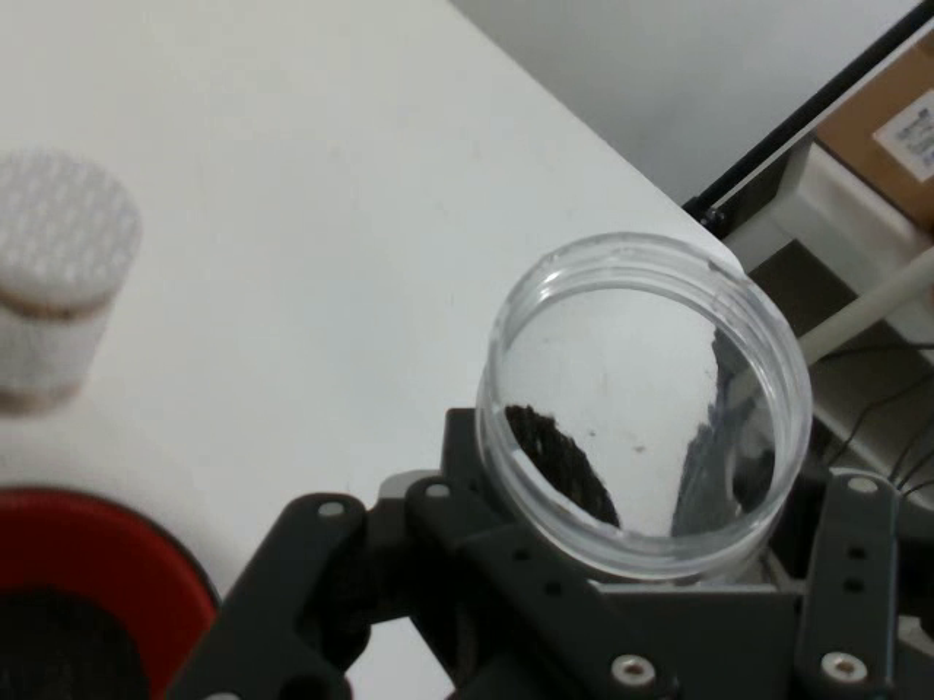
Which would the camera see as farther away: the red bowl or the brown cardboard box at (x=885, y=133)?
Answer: the brown cardboard box
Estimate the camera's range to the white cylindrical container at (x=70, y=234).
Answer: 356 mm
